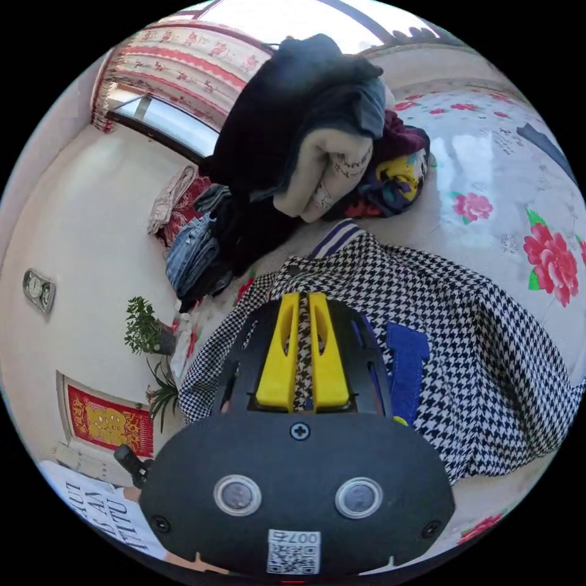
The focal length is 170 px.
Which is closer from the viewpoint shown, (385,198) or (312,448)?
(312,448)

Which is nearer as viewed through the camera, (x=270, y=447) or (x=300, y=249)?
(x=270, y=447)

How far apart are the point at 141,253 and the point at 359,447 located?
1704 mm

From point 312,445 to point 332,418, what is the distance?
0.037 ft

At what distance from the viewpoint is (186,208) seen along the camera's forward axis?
993 millimetres

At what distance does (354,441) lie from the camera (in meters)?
0.04

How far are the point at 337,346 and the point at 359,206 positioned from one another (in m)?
0.30

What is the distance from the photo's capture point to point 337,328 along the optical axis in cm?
8.9

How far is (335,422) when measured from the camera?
0.150ft

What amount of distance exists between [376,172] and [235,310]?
405 millimetres

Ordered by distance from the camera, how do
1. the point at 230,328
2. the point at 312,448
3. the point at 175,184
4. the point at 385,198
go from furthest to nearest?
1. the point at 175,184
2. the point at 230,328
3. the point at 385,198
4. the point at 312,448

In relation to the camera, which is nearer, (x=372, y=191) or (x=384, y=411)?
(x=384, y=411)

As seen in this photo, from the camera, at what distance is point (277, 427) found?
4.5cm

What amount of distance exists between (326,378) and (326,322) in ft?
0.11

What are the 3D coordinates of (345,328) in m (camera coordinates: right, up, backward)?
(0.028, -0.015, -0.088)

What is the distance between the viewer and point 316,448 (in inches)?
1.54

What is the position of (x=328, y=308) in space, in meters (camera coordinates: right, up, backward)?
(0.022, -0.006, -0.103)

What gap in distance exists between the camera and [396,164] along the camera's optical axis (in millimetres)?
181

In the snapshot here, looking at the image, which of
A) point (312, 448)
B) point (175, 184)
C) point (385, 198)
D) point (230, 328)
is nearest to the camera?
point (312, 448)

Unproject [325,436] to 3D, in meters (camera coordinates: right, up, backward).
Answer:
(0.010, -0.042, -0.042)

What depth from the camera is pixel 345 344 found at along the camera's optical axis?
8.0cm

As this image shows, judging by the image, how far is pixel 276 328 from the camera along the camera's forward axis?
9.2cm

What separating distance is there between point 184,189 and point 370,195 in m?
1.35
